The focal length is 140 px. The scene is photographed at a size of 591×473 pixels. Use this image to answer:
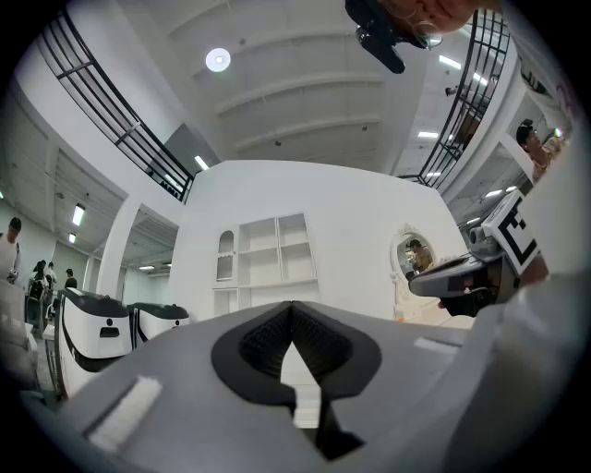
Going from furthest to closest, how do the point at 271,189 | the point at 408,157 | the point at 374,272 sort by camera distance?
1. the point at 408,157
2. the point at 271,189
3. the point at 374,272

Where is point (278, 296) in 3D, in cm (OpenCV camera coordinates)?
(-14.4, 59.5, 129.4)

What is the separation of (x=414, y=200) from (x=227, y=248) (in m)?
2.27

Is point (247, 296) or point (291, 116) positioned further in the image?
point (291, 116)

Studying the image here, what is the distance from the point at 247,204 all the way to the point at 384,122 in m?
5.44

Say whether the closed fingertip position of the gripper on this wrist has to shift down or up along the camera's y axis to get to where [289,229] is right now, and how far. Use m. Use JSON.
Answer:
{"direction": "up", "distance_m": 0.118}

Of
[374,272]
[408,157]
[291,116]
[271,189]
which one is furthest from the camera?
[408,157]

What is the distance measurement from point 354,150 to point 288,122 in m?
2.75

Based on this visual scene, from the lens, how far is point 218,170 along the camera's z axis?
8.056 ft

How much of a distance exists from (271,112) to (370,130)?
141.58 inches

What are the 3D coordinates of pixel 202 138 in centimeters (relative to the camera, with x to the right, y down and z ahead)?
(-257.6, -277.4, 309.1)

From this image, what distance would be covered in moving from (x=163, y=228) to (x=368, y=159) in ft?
23.54

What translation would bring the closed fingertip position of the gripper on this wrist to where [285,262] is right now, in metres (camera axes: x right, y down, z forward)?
(-0.080, 0.217, 1.238)

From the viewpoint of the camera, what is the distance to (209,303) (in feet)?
4.55

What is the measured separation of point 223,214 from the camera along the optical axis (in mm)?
1881

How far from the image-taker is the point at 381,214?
1428mm

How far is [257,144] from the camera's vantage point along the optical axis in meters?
4.37

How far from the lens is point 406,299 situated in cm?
102.0

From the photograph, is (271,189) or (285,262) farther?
(271,189)

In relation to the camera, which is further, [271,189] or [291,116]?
[291,116]

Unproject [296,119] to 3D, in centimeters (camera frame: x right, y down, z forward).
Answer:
(12.3, -381.6, 382.9)

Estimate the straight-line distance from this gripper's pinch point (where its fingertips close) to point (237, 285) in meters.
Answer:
1.21

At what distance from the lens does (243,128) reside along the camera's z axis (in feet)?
12.58

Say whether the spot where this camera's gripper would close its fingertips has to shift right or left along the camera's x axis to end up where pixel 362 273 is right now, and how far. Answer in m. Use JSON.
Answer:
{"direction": "right", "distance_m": 0.653}

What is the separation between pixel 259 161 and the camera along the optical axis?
225.6 centimetres

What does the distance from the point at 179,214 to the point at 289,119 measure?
14.067 ft

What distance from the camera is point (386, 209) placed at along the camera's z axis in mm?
1444
